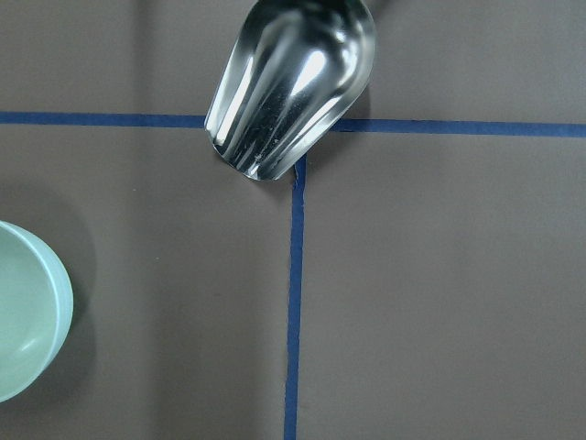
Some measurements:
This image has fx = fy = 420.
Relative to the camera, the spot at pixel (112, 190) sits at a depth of 34.7 centimetres.
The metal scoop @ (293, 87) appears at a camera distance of 31.2 centimetres.
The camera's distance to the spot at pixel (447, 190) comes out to 33.1 centimetres.
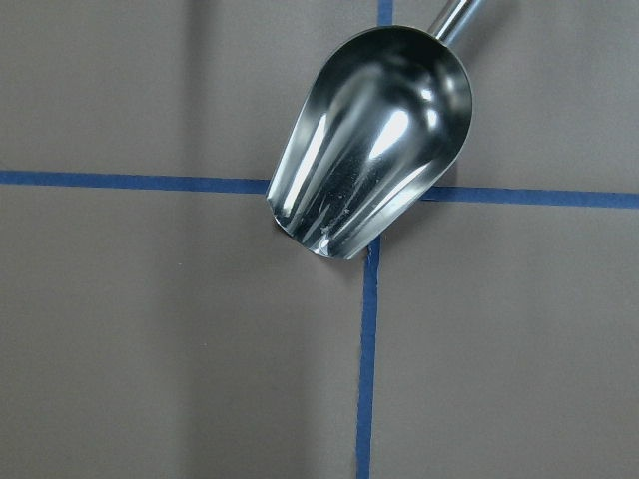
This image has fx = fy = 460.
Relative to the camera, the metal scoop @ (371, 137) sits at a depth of 29.0 centimetres.
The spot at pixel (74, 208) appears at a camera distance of 32.9 centimetres.
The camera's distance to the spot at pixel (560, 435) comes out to 30.5 centimetres.
